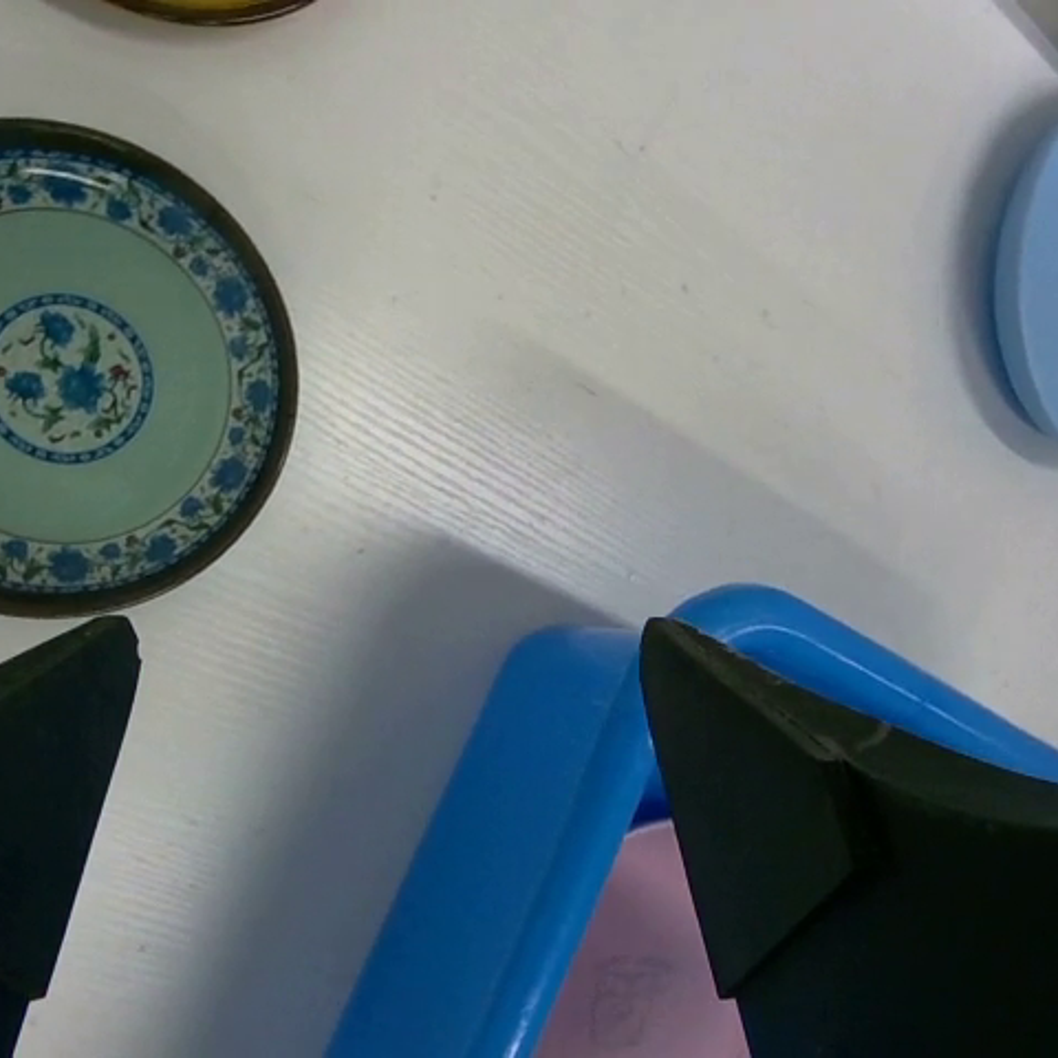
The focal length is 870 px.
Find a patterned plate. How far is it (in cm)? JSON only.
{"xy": [34, 351], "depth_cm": 27.1}
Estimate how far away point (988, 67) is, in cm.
42.0
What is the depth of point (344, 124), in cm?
30.4
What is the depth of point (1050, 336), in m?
0.448
